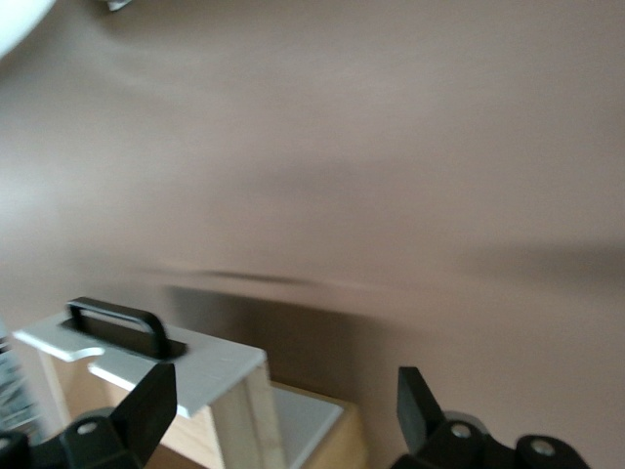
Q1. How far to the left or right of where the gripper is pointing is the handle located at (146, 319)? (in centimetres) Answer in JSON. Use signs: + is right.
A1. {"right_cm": -13.5}

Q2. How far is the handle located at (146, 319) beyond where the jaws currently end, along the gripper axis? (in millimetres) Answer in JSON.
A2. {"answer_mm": 164}

